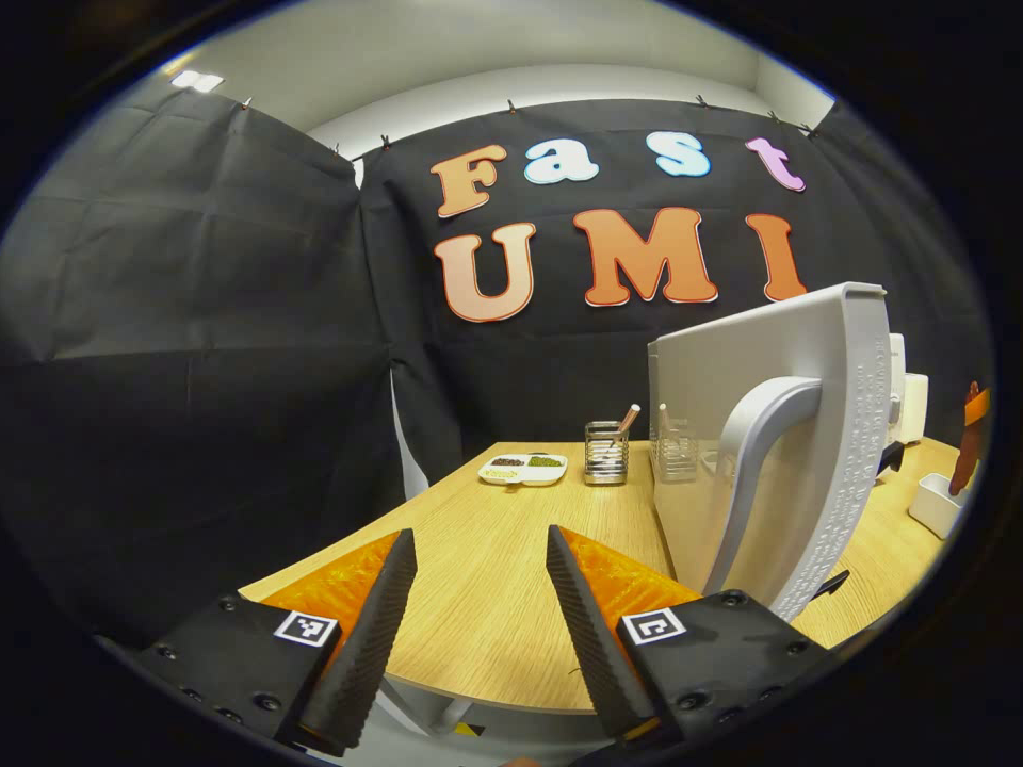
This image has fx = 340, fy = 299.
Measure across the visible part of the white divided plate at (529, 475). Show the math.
Real size ≈ 16.3 cm
Opposite edges: (480, 469), (566, 469)
Apparent size = 566 - 480 = 86 px
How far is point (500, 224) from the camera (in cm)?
90.4
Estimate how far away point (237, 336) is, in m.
0.595
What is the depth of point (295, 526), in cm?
66.5
